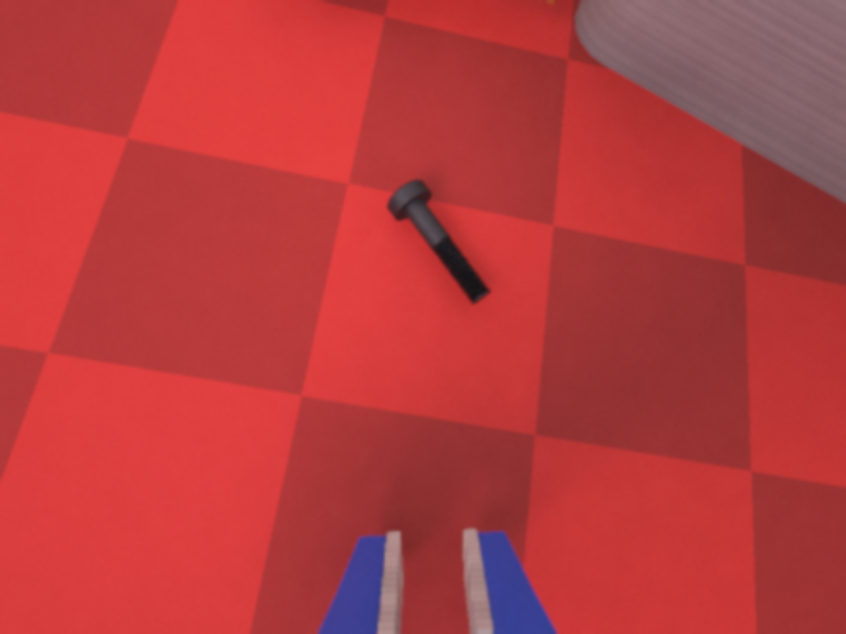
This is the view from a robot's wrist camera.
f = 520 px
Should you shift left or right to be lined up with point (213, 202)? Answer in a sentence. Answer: To line up with point (213, 202), the gripper must shift left.
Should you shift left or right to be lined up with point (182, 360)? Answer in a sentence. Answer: To line up with point (182, 360), the gripper must shift left.
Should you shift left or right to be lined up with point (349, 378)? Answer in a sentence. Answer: To line up with point (349, 378), the gripper must shift left.
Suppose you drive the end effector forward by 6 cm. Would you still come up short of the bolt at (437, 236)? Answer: no
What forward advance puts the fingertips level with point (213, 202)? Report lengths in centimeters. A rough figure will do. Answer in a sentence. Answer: The gripper's remaining advance to be level with point (213, 202) is 3 cm.
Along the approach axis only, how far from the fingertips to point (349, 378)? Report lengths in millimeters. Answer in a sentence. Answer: The remaining forward travel before the fingers are even with point (349, 378) is 19 mm.
